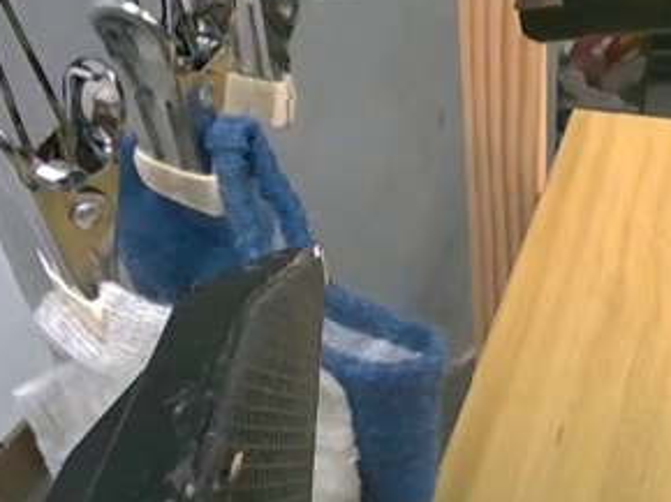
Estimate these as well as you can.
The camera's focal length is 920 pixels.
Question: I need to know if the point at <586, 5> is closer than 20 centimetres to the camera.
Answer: yep

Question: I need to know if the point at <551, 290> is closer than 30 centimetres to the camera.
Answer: nope

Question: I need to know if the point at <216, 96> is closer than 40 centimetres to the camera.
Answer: yep

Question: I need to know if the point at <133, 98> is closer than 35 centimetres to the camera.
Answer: yep

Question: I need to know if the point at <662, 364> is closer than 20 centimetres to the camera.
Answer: nope

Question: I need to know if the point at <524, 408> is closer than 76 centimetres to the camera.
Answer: yep

